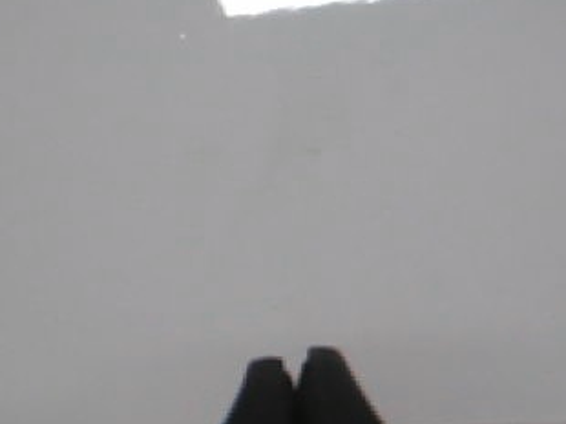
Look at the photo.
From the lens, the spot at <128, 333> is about 28.1 centimeters away.
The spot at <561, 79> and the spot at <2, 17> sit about 18.4 centimeters from each other.
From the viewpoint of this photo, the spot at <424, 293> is 27.0 centimeters away.
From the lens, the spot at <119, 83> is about 29.2 centimeters away.
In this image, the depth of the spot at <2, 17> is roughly 30.1 centimeters.
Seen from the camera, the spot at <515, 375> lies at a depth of 26.2 centimeters.
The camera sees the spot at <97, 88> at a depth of 29.3 centimeters.
